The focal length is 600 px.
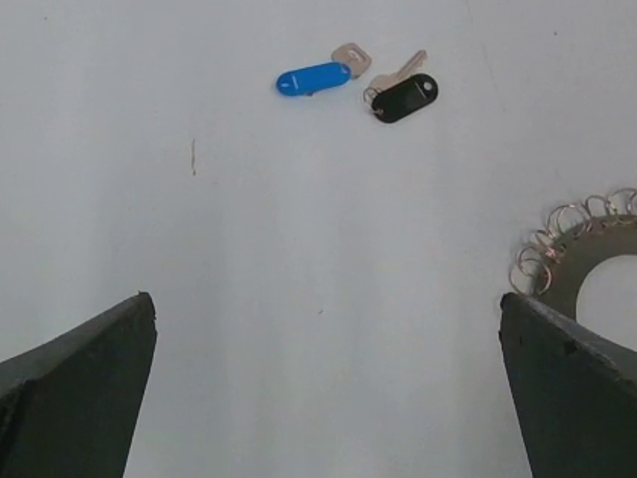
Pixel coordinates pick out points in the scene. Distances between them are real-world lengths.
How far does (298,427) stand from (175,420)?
0.219ft

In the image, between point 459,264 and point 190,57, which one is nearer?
point 459,264

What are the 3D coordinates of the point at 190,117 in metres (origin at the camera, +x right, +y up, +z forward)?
(-0.080, 0.076, 0.376)

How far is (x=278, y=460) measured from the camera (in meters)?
0.319

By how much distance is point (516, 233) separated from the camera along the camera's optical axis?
366 mm

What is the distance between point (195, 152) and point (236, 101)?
44 millimetres

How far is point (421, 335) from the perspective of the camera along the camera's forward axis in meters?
0.344

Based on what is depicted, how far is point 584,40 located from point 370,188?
19.5 centimetres

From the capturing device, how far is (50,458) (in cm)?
9.6

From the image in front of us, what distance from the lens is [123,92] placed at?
1.240 feet

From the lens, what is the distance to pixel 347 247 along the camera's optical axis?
0.357 m

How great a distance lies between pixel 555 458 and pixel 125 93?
0.341 meters

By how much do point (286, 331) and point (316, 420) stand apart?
0.052m

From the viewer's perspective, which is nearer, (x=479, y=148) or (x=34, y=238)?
(x=34, y=238)

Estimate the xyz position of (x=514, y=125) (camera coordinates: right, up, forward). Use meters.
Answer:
(0.130, 0.075, 0.389)

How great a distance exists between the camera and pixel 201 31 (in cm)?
39.5

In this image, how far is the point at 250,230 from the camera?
1.168 ft

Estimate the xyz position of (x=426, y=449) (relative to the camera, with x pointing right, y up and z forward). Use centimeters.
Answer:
(6.0, -11.6, 32.5)

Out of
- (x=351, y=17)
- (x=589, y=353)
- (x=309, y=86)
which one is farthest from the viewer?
(x=351, y=17)

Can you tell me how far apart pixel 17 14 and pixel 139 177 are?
0.469 feet

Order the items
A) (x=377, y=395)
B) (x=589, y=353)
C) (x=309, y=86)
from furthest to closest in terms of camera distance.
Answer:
(x=309, y=86) > (x=377, y=395) > (x=589, y=353)

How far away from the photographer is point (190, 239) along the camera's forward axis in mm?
352

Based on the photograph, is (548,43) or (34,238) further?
(548,43)
